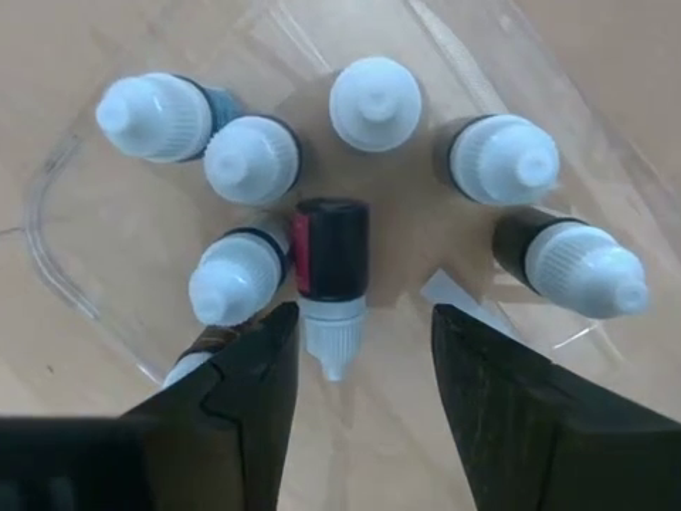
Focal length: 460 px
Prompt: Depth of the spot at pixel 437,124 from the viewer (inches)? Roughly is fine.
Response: 5 in.

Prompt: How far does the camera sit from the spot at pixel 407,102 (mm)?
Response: 82 mm.

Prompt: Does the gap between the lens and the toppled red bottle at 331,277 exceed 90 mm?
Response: Yes.

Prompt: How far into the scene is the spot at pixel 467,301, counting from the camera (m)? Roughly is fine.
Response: 0.13 m.

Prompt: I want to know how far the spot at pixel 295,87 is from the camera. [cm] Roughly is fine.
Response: 12 cm.

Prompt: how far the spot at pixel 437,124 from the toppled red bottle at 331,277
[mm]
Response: 49 mm.

